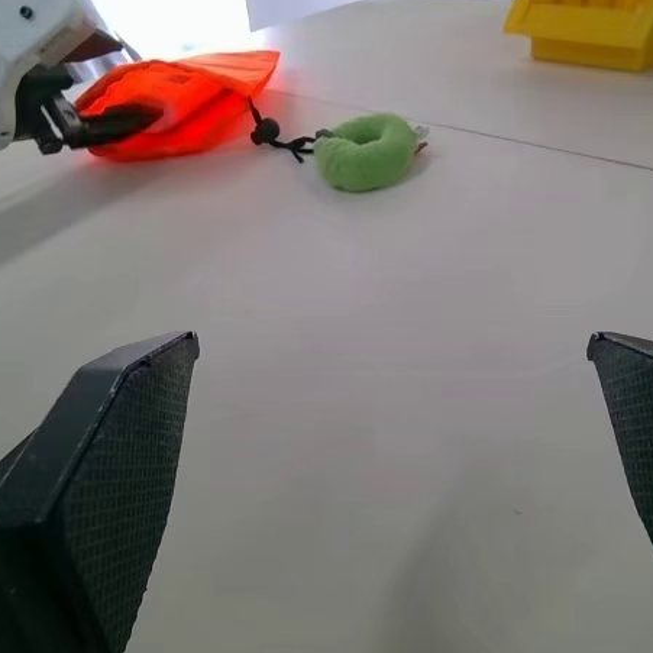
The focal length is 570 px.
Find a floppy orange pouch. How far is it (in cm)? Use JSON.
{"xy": [201, 93], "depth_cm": 38.2}
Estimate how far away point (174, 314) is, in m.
0.24
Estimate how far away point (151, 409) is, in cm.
8.0
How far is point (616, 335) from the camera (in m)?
0.10
